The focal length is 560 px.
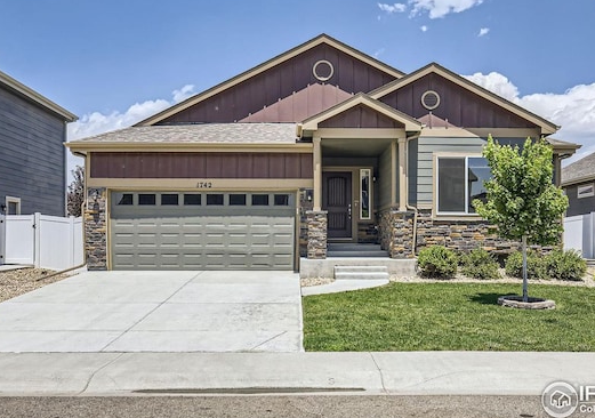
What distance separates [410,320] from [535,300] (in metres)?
2.97

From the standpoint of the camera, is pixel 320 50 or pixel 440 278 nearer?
pixel 440 278

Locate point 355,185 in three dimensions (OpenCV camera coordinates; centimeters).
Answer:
(180, -73, 1728)

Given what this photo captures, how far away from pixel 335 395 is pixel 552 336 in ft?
13.4

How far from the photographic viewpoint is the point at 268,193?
15232mm

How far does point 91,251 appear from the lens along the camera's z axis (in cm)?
1508

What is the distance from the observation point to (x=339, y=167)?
1725 cm

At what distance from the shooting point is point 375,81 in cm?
1809

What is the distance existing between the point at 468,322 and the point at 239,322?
3.77m

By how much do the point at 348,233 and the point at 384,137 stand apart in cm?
394

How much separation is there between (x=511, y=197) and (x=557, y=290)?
3.07m

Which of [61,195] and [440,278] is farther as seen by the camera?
[61,195]

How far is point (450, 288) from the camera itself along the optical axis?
1228 centimetres

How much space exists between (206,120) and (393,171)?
6480 mm

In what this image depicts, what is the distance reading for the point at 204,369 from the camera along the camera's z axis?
6.80 metres

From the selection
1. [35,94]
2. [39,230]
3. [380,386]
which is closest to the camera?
[380,386]

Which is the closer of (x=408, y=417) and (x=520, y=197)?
(x=408, y=417)

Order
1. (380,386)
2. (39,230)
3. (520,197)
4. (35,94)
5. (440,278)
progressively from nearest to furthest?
(380,386), (520,197), (440,278), (39,230), (35,94)

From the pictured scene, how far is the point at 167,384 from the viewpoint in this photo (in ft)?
20.6

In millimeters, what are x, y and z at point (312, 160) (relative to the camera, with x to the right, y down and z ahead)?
(403, -1316, 15133)

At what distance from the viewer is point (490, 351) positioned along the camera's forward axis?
7427mm

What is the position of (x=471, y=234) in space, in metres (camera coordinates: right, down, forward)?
(4.71, 0.70, 15.06)

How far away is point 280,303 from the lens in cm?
1091
